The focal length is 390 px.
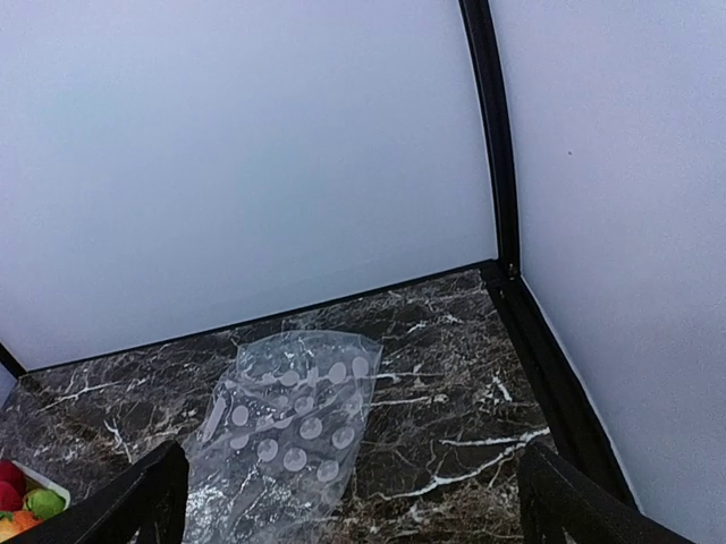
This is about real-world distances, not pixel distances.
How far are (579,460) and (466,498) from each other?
0.393 feet

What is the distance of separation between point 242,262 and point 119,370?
0.336 meters

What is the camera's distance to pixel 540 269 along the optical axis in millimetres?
484

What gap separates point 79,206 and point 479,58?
0.643 metres

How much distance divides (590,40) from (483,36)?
0.714 feet

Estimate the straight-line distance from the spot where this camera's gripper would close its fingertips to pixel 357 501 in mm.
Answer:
311

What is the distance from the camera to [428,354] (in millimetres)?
480

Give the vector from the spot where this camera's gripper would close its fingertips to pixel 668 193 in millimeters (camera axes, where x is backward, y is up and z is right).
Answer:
(-98, 104, 205)

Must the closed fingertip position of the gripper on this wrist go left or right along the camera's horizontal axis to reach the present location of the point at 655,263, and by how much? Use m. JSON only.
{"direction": "right", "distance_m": 0.220}

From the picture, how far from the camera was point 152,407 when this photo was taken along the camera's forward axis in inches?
20.97

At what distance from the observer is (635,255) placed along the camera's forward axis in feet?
0.818

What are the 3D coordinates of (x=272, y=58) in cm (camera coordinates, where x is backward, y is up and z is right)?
(-43.7, 27.3, -10.2)

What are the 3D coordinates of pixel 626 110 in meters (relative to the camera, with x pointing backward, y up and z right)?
(-0.210, 0.115, 0.193)

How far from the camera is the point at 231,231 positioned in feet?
1.883

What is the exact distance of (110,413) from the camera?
0.542 metres

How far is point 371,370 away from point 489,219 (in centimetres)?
30.6

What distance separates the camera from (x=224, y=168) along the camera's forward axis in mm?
517

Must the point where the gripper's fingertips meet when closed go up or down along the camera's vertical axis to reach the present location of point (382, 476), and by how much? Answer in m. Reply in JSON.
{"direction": "down", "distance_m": 0.158}

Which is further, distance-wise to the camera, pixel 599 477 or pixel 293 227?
pixel 293 227

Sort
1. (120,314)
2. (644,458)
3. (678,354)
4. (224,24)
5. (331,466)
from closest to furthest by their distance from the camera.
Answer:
(678,354), (644,458), (331,466), (224,24), (120,314)

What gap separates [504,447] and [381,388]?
0.167 meters

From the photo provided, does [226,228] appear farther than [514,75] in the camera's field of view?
Yes

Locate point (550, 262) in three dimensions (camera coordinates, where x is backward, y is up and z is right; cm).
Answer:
(-44.2, 1.3, 24.7)

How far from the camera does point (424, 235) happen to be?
0.588m

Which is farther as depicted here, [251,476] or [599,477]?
[251,476]

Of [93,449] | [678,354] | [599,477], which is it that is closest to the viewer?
[678,354]

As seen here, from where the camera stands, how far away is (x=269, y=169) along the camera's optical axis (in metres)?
0.521
